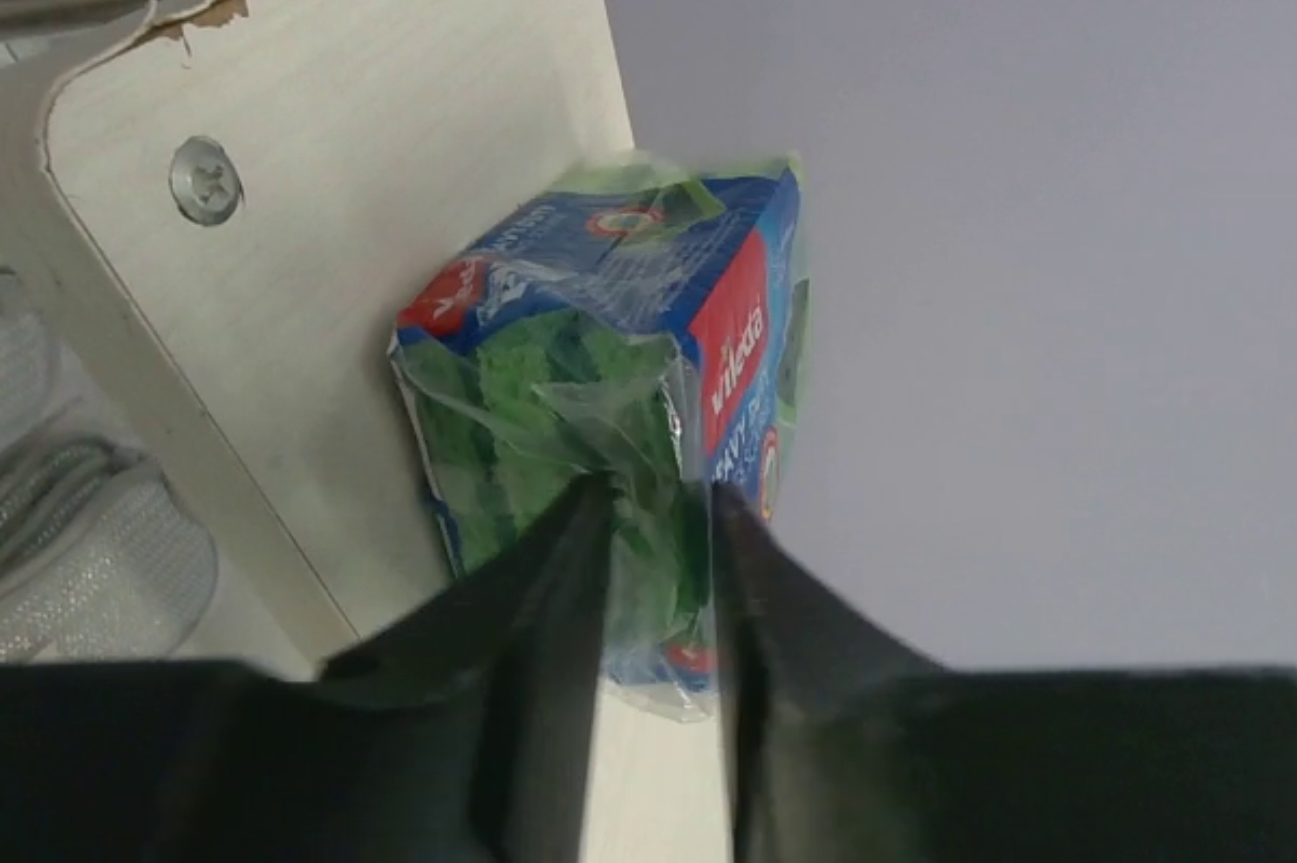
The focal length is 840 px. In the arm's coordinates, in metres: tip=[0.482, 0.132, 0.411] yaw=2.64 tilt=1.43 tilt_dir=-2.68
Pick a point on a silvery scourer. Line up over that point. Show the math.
Silvery scourer: at (26, 344)
Where the gripper would land: (468, 487)
Error right in the picture: about 0.105 m, after correcting for the viewing angle (in raw pixels, the point is left of the landing spot)
Error up in the picture: about 0.045 m
Picture right, in the arm's axes = (cos(yaw), sin(yaw)) = (cos(2.64), sin(2.64)) = (-0.877, 0.481)
Picture up, in the arm's axes = (-sin(yaw), cos(yaw)) = (-0.481, -0.877)
Move = error right * picture right + error up * picture up = 0.105 * (-0.877, 0.481) + 0.045 * (-0.481, -0.877) = (-0.114, 0.011) m
Target = tip + move = (0.482, 0.132) + (-0.114, 0.011) = (0.368, 0.143) m
Length of the move = sqrt((-0.114)^2 + 0.011^2) = 0.115 m
Already lined up (within 0.02 m)? 0.115 >= 0.02, so no
